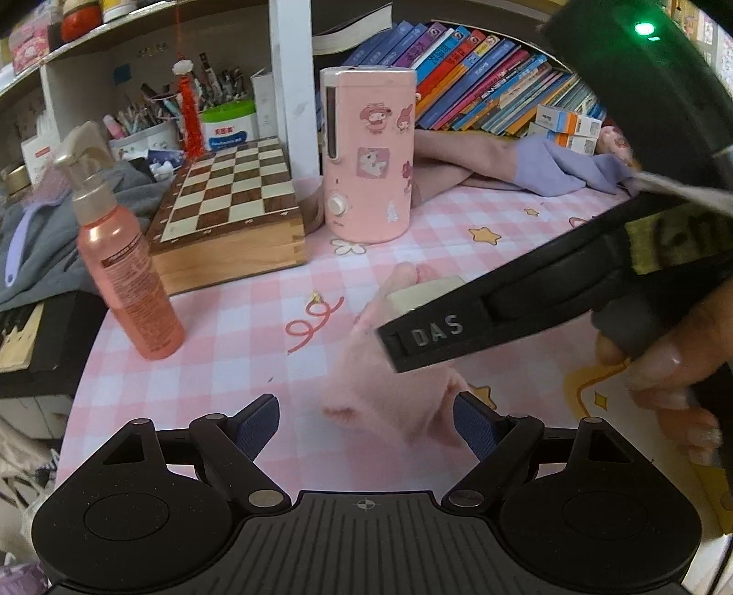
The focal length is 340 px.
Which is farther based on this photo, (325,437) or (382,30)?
(382,30)

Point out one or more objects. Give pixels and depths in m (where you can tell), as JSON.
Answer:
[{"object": "cream label block", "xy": [422, 293]}, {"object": "wooden chessboard box", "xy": [229, 215], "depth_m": 0.271}, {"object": "pink checked tablecloth", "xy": [229, 330], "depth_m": 0.243}, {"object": "pink stickered appliance", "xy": [367, 156], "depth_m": 0.260}, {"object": "pink plush toy", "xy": [390, 389], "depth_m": 0.172}, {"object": "salmon spray bottle", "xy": [128, 284], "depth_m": 0.174}]

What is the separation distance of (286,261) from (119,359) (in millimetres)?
165

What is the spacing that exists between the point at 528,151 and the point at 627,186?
0.929 ft

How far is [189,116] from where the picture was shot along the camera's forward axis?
1.128 ft

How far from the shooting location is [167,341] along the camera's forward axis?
8.59 inches

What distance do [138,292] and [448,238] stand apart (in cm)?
28.1

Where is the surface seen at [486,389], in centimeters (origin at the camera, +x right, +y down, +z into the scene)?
(7.7, 4.7, 21.0)

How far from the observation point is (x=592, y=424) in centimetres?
8.0

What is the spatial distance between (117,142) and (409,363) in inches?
25.85

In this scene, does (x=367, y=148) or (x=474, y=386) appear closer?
(x=474, y=386)

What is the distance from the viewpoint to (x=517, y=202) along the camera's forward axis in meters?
0.41

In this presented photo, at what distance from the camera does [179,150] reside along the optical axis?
49.2 centimetres

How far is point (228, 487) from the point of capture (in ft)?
0.21

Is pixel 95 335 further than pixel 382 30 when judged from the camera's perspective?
No

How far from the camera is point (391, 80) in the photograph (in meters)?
0.22

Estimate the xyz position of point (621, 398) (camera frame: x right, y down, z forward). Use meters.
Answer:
(0.188, 0.060, 0.198)

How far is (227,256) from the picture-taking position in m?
0.27
